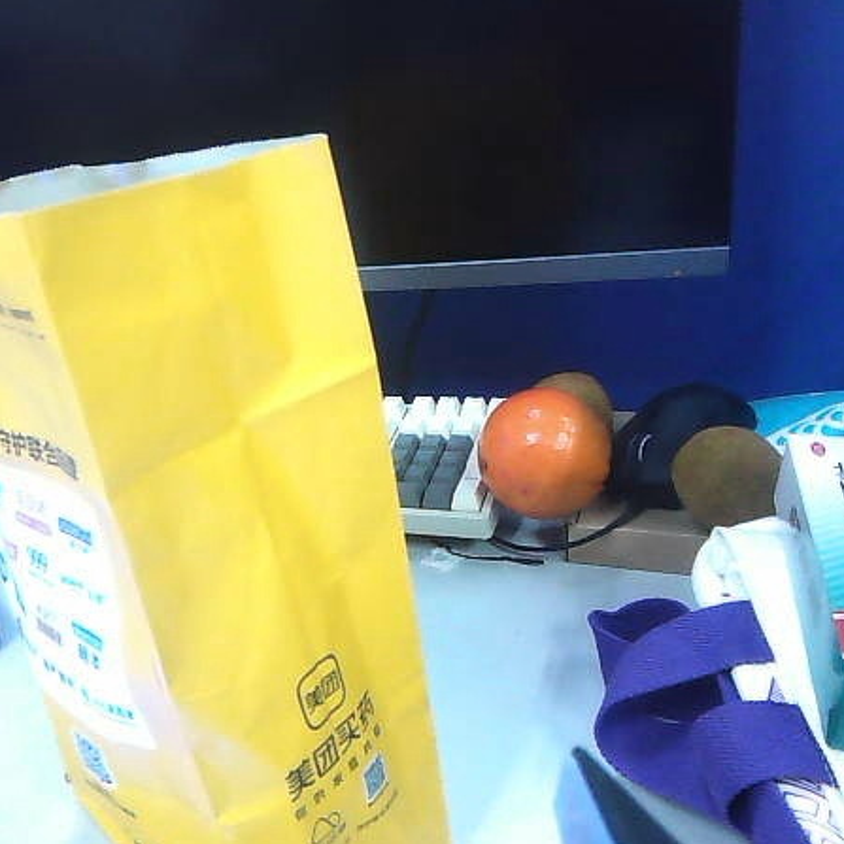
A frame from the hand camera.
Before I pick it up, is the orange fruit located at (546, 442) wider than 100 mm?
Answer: no
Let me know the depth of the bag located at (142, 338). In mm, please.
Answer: 212 mm
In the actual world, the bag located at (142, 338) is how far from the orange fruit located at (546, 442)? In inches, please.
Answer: 13.4 in
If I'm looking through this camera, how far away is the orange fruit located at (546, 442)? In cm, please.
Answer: 49.9 cm
